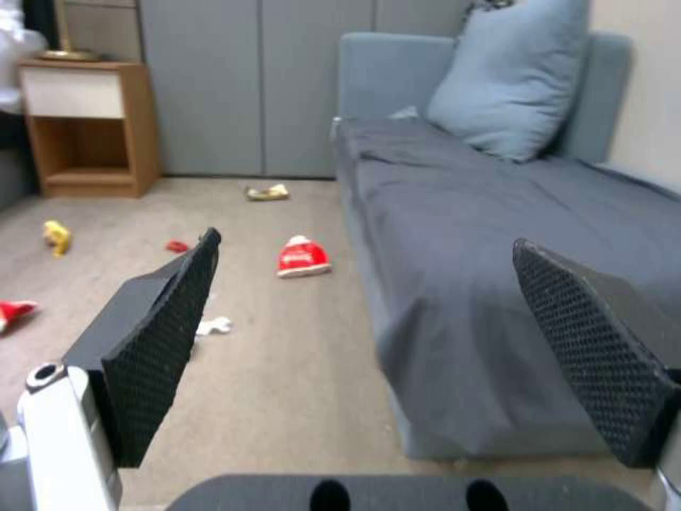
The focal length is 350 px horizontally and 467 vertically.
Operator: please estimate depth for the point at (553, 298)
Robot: 10.4 centimetres
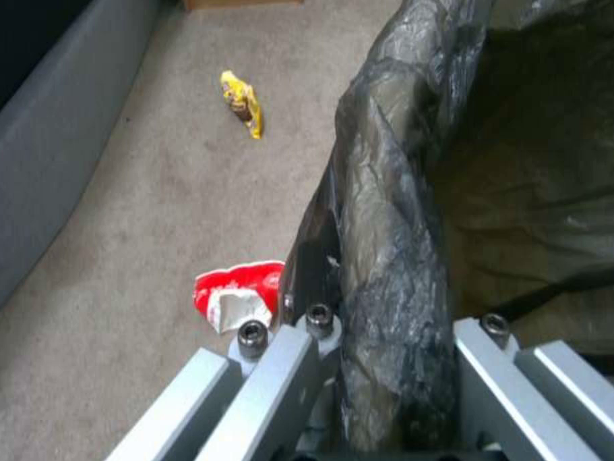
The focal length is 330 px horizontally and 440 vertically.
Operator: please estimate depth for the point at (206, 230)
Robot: 62.5 centimetres
